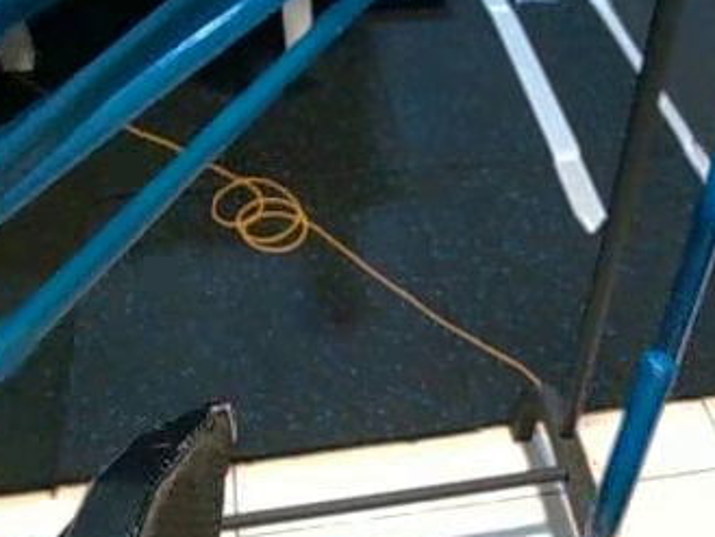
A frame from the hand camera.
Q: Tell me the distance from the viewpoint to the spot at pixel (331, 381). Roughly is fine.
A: roughly 101 centimetres
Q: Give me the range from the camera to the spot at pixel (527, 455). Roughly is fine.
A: roughly 95 centimetres
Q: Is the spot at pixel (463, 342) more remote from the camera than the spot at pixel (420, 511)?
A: yes
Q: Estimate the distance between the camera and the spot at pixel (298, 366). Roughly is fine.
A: roughly 103 centimetres
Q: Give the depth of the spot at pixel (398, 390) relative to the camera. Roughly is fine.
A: roughly 101 centimetres
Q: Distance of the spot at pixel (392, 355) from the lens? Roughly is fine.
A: roughly 104 centimetres
